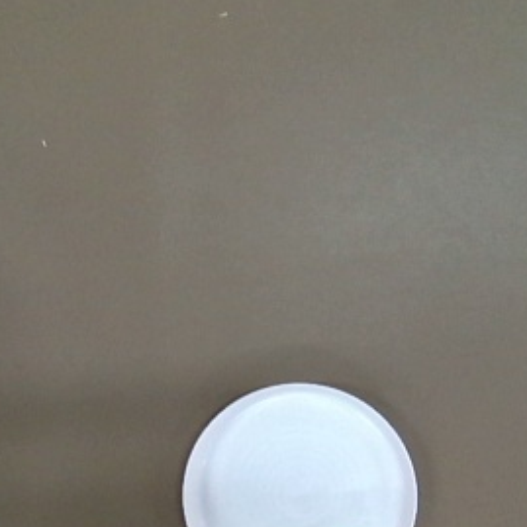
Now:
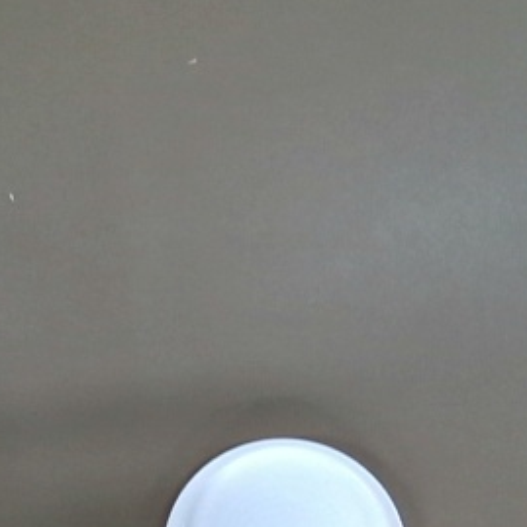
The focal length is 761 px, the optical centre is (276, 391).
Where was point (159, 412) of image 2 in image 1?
[182, 356]
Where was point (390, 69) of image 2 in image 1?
[416, 26]
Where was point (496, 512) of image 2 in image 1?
[503, 460]
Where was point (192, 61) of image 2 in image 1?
[223, 14]
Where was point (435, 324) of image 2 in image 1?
[451, 277]
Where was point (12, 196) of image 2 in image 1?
[45, 142]
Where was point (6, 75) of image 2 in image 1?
[42, 23]
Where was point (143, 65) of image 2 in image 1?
[176, 16]
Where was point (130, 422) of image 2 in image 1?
[154, 365]
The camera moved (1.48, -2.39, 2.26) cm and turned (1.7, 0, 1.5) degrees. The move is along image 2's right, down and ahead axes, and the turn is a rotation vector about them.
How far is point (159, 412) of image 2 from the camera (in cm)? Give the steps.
Same point in image 1: (182, 356)
Lens distortion: small
Corrected for the turn = (182, 356) rotated by (-1.7, 0, -1.5) degrees = (181, 381)
Disparity in y = 381 - 412 = -31 px
Pixels from centre = 381 - 391 = -10 px
Depth = (focal length * move down - pixels from centre * move ahead) / disparity = (761 * (-2.39) - (-10) * 2.26) / (-31) = (-1818.79 - (-22.6)) / (-31) = -1796.19 / (-31) = 57.9 cm
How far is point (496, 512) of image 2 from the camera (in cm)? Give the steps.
Same point in image 1: (503, 460)
Lens distortion: small
Corrected for the turn = (503, 460) rotated by (-1.7, 0, -1.5) degrees = (506, 477)
Disparity in y = 477 - 512 = -35 px
Pixels from centre = 477 - 391 = 86 px
Depth = (focal length * move down - pixels from centre * move ahead) / disparity = (761 * (-2.39) - 86 * 2.26) / (-35) = (-1818.79 - 194.36) / (-35) = -2013.15 / (-35) = 57.5 cm
